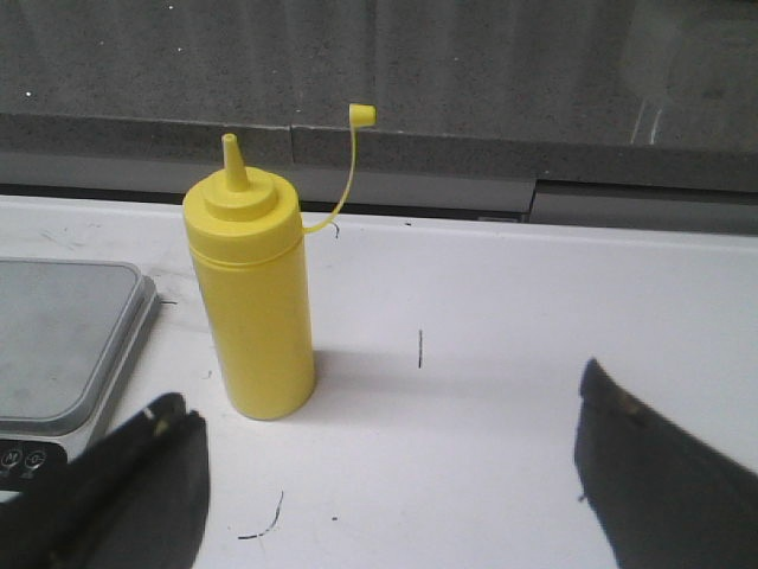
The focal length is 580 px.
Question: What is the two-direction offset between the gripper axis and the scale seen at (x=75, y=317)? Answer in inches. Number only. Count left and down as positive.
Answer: (+8.5, +4.1)

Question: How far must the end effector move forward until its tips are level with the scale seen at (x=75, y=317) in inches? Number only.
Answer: 10.9

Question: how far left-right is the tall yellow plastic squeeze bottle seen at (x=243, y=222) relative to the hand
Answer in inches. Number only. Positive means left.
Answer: +2.8

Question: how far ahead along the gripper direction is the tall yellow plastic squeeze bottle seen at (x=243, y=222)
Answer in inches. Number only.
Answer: 7.3

